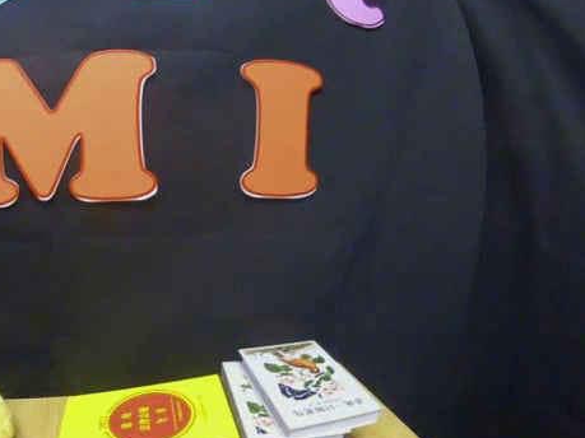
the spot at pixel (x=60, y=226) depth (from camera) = 634 mm
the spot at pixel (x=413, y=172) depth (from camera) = 901 mm
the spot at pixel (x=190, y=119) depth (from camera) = 704 mm
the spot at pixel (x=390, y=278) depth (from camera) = 909 mm
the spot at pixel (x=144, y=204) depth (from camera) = 689 mm
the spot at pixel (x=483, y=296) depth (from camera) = 959 mm
